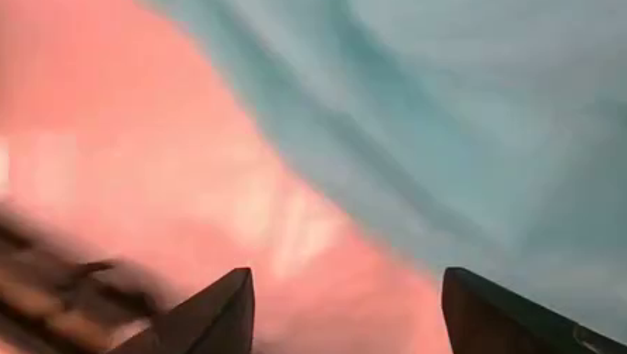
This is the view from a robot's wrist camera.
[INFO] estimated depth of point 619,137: 6 inches
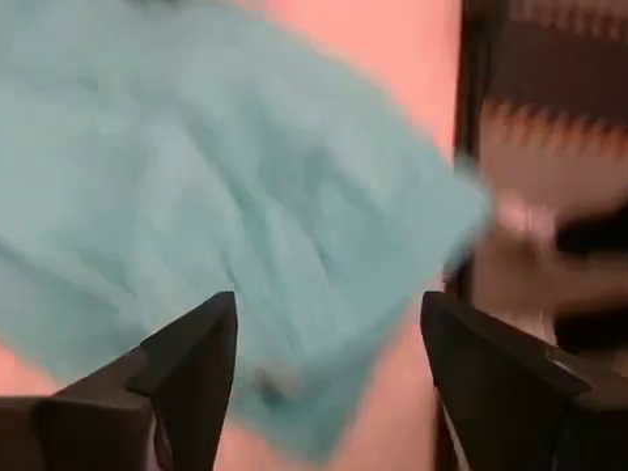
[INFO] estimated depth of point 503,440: 3 inches
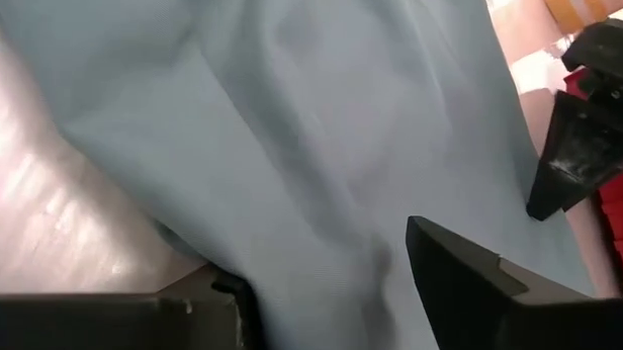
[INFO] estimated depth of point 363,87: 6 inches
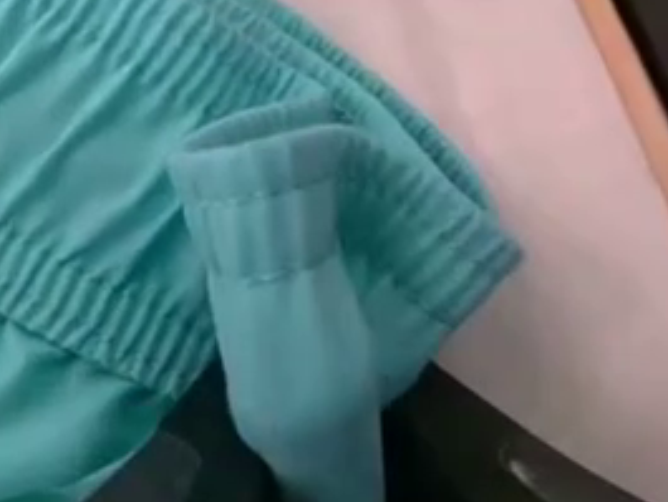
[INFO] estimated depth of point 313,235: 3 inches
